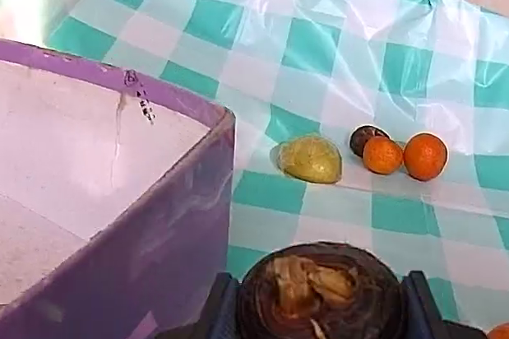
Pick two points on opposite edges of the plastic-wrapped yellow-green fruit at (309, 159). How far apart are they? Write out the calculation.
True size ≈ 6.2 cm
Endpoints: (272, 159), (340, 159)
Size in the image = 340 - 272 = 68 px
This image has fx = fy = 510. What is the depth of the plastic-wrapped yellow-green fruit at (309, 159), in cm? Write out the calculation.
Depth = focal length × true size / size in the image = 510 × 6.2 / 68 = 46.5 cm
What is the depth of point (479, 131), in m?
0.548
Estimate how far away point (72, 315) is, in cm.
12.6
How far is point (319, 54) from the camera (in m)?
0.550
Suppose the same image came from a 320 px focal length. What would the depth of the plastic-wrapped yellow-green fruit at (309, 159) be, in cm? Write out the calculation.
Depth = focal length × true size / size in the image = 320 × 6.2 / 68 = 29.2 cm
